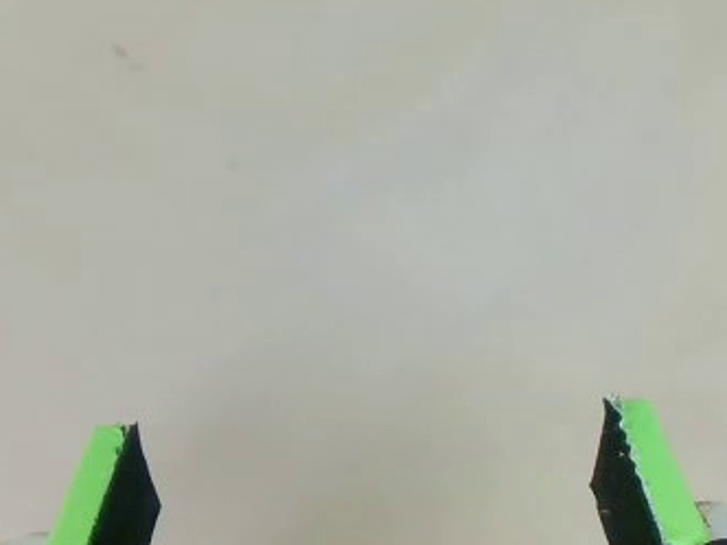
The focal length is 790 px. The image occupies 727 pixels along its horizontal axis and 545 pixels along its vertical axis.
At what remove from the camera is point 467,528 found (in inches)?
16.48

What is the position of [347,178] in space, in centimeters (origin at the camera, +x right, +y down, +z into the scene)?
(-0.9, -5.1, 42.6)

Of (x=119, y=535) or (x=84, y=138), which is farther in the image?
(x=84, y=138)

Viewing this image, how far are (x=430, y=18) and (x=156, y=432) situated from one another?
27.6cm

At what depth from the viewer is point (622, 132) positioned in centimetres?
42.8

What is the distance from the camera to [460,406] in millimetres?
422

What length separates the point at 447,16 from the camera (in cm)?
43.0

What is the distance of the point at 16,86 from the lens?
0.426 m

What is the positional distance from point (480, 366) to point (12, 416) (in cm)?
26.5

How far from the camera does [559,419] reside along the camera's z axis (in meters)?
0.422

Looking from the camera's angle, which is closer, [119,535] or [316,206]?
[119,535]

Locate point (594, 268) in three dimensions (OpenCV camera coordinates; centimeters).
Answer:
(12.7, -0.2, 42.5)

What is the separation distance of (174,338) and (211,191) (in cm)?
8.2

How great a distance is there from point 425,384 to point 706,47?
258 millimetres

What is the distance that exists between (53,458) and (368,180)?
23.7 centimetres

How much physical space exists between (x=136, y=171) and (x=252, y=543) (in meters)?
0.215

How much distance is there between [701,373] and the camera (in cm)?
42.3

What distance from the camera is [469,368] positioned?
423 millimetres

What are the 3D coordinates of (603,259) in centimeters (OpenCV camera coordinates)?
(13.2, -0.6, 42.5)

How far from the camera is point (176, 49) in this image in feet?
1.406
